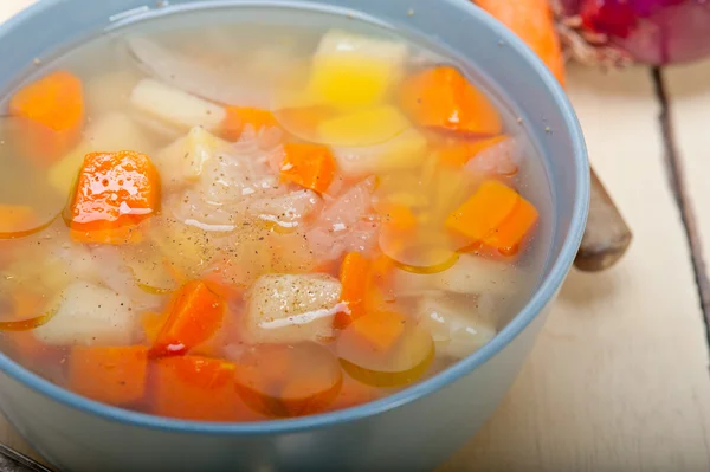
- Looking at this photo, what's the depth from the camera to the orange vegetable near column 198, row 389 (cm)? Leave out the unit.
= 23.0
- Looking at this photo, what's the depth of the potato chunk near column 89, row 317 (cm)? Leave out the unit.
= 24.1
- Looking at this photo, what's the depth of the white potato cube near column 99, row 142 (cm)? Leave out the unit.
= 27.3
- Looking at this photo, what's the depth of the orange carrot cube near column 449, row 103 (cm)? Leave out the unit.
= 28.2
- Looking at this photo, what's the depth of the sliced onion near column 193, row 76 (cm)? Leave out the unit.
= 29.1
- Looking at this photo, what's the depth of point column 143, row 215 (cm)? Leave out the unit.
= 26.0
